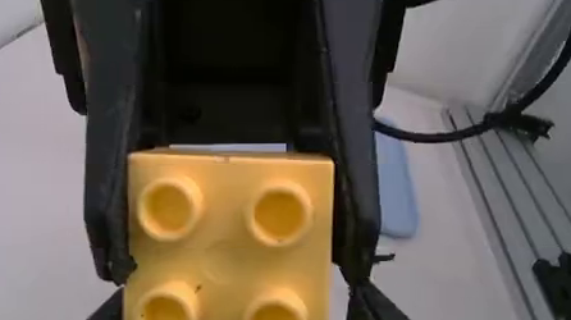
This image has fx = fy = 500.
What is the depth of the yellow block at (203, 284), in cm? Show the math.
Real size ≈ 3.0 cm
Edges: (129, 282), (328, 290)
Size in pixels = √((328 - 129)² + (290 - 282)²) = 199 px
Distance = focal length · real size / size in pixels = 500 · 3.0 / 199 = 7.5 cm
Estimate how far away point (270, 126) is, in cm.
14.9
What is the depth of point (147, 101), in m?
0.093
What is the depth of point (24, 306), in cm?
37.2
